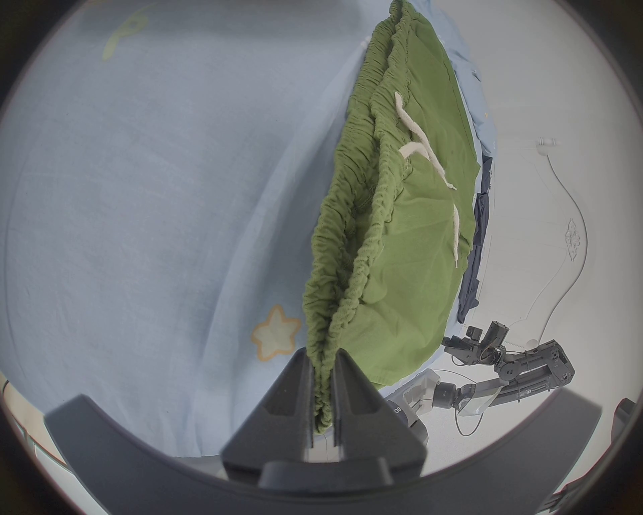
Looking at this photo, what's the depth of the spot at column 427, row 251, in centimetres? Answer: Somewhere near 14.2 cm.
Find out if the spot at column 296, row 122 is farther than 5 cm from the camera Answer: yes
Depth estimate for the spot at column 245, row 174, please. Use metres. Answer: I'd estimate 0.074 m.
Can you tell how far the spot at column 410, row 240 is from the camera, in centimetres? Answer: That's 12.4 cm.
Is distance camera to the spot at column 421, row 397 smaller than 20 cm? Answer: no
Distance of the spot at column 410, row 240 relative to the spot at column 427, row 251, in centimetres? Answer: Looks like 3.4 cm.
